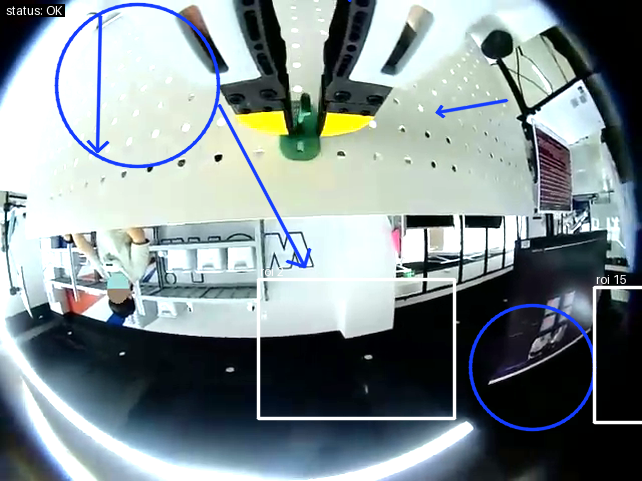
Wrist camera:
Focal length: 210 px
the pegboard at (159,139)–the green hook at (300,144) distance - 0.097 meters.
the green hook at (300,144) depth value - 0.119 meters.
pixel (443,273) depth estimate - 3.460 meters.
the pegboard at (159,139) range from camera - 0.107 meters.
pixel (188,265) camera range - 1.944 meters.
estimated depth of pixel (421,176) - 0.134 meters.
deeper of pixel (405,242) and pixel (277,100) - Pixel (405,242).
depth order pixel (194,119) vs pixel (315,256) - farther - Pixel (315,256).
